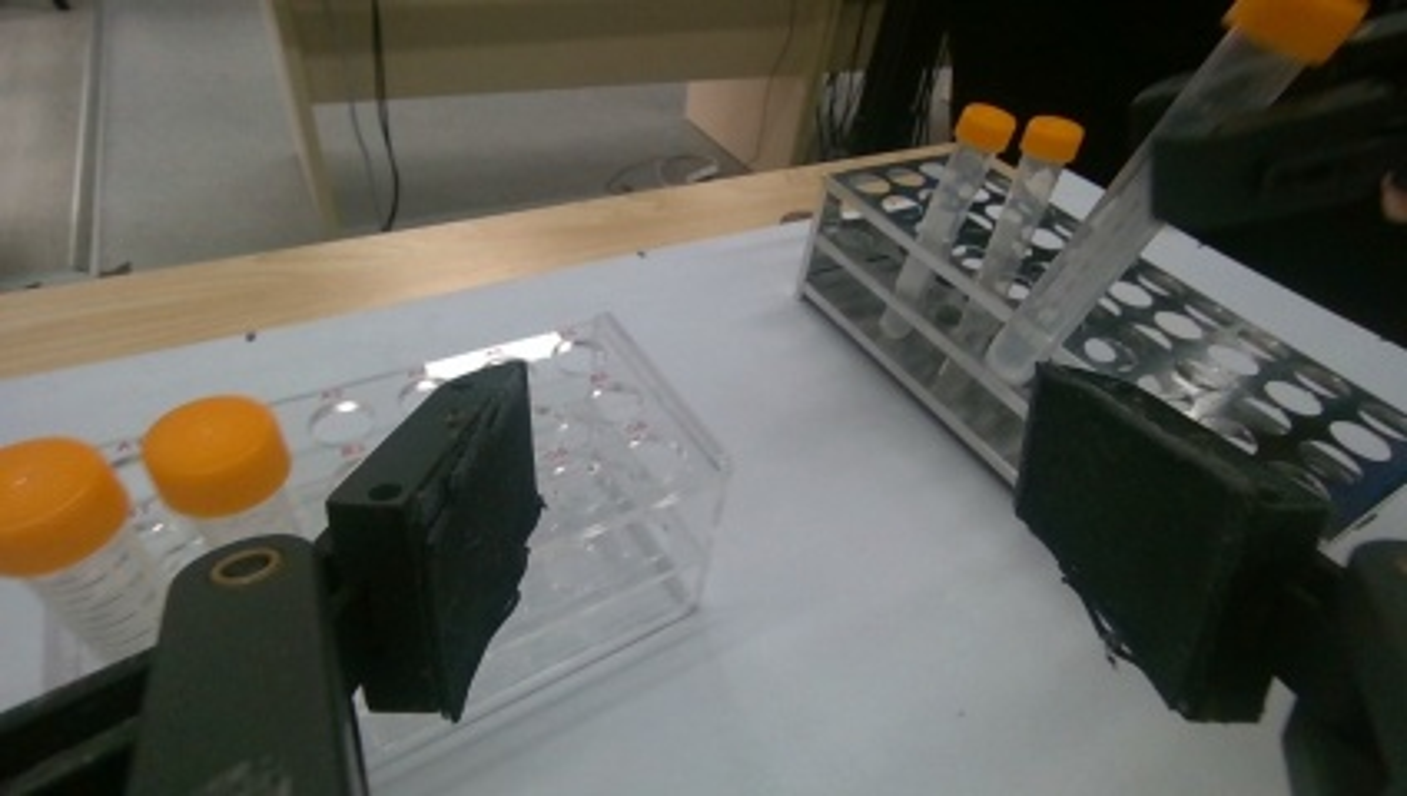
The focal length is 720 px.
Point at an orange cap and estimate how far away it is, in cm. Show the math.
Pixel: (64, 505)
Edge pixels: (64, 439), (64, 565)
Size in the image = 565 − 439 = 126 px
Actual size ≈ 2.1 cm
Distance = focal length × actual size / size in the image = 720 × 2.1 / 126 = 12.0 cm
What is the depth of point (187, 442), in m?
0.123
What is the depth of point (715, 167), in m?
2.055
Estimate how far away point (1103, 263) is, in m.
0.181
